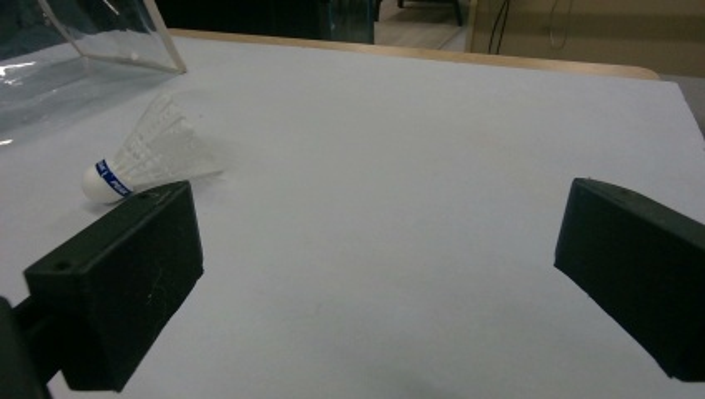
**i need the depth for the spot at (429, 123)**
From where the picture was taken, the spot at (429, 123) is about 11.5 inches away.

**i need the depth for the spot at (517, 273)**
From where the picture was taken, the spot at (517, 273) is about 6.7 inches away.

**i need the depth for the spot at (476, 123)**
From where the picture was taken, the spot at (476, 123) is about 11.3 inches away.

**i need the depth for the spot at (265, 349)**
From where the picture was taken, the spot at (265, 349) is about 5.9 inches away.

